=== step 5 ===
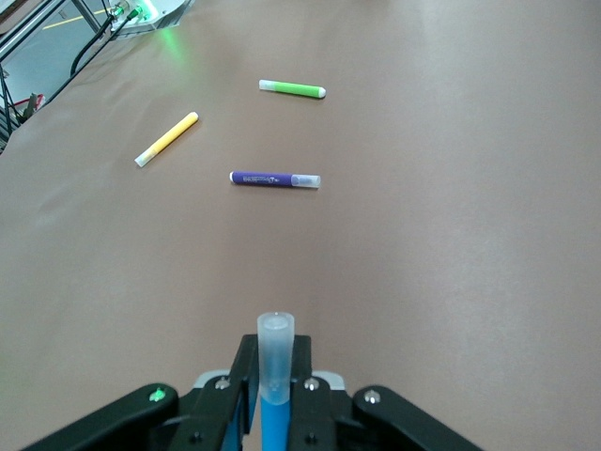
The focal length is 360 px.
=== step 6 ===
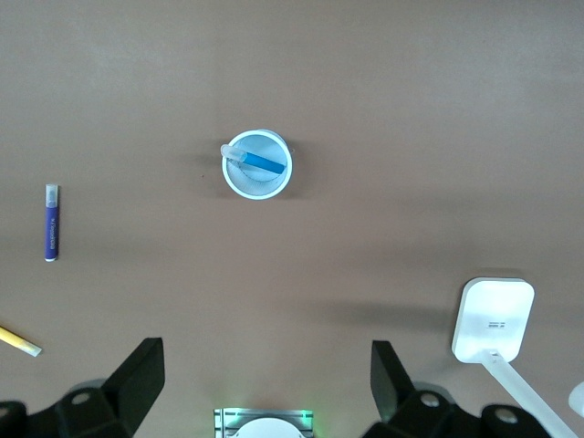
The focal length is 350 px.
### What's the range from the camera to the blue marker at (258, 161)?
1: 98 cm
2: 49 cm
2: 49 cm

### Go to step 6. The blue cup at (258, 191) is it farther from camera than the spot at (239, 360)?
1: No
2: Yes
1: No

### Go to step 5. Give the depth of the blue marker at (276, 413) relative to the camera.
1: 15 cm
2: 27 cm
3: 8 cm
1: 15 cm

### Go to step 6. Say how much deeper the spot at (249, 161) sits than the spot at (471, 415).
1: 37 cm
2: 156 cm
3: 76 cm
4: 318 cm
1: 37 cm

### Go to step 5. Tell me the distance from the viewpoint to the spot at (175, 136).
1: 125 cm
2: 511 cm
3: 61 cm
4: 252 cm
3: 61 cm

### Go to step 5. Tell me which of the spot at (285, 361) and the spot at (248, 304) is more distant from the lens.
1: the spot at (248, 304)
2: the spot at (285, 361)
1: the spot at (248, 304)

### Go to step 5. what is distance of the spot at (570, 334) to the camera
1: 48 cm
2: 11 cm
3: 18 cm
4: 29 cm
4: 29 cm

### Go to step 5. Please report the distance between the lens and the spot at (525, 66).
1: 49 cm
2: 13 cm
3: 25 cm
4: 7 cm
1: 49 cm

